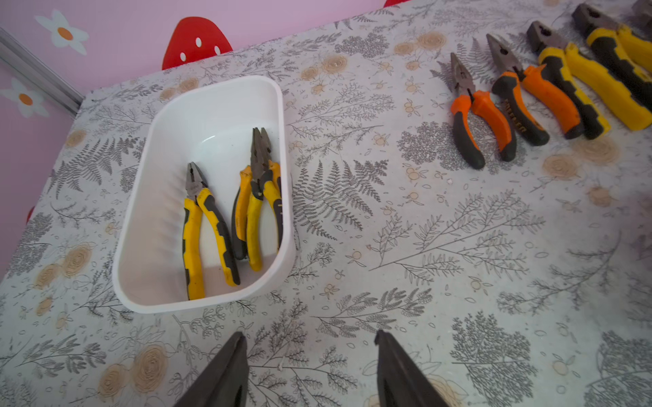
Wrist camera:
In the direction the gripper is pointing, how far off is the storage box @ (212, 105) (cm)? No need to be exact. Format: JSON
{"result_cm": 26}
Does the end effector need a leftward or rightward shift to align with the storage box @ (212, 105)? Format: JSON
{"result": "left"}
